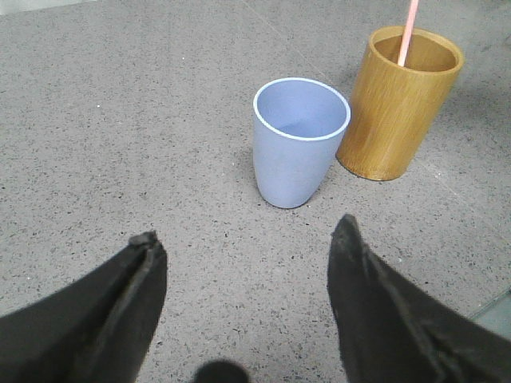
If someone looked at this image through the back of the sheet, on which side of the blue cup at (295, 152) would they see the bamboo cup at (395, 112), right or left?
left
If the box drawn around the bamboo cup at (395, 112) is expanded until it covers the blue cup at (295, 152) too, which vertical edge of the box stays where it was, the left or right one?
right
